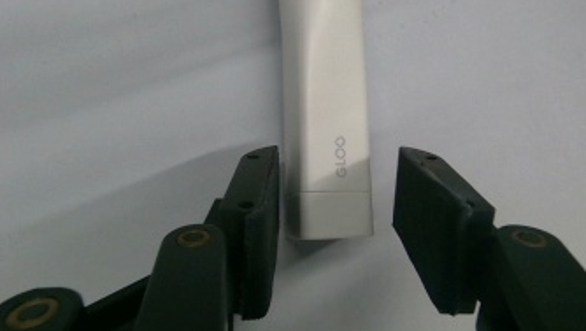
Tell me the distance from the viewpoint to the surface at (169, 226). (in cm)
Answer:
It's about 10.3 cm away.
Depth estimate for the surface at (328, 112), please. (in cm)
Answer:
About 9.3 cm from the camera.
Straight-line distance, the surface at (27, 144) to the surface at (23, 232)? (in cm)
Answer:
Around 2.2 cm, point to point.
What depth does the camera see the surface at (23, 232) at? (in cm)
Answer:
Maybe 9.4 cm.
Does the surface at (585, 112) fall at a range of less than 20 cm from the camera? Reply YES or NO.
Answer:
YES
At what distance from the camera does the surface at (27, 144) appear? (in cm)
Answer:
That's 9.8 cm.
